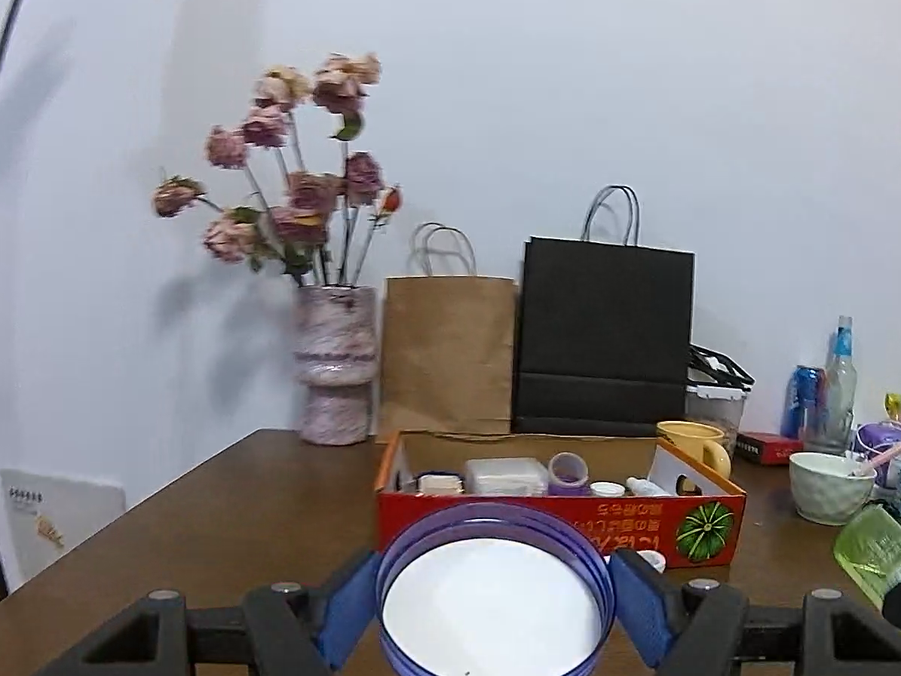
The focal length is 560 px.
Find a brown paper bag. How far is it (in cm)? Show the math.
Pixel: (447, 328)
Endpoints: (381, 356), (512, 362)
Apparent size = √((512 − 381)² + (362 − 356)²) = 131 px
True size ≈ 20.7 cm
Distance from the camera = focal length × true size / apparent size = 560 × 20.7 / 131 = 88.5 cm
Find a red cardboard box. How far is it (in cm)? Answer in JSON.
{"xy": [694, 530], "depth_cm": 47.3}
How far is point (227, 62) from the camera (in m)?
0.798
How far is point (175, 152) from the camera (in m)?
0.832
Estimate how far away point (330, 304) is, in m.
0.775
